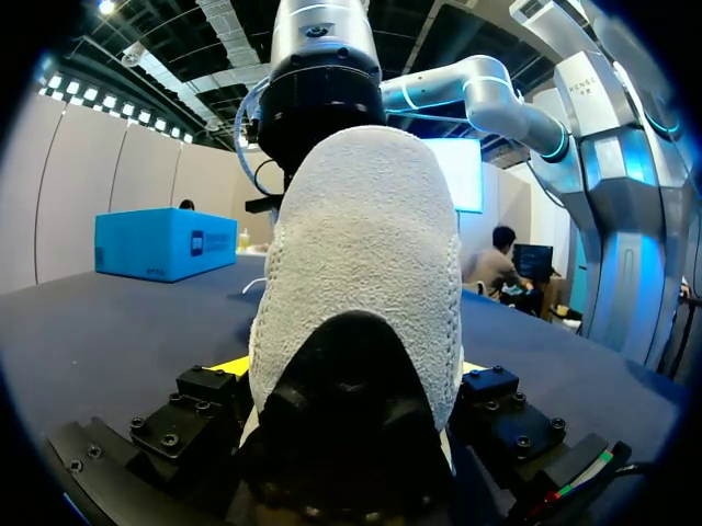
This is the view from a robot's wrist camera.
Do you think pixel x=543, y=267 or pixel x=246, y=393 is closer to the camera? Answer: pixel x=246, y=393
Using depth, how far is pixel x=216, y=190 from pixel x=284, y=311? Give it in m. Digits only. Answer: 2.871
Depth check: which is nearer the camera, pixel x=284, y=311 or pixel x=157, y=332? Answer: pixel x=284, y=311
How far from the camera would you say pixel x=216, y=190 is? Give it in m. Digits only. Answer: 2.299
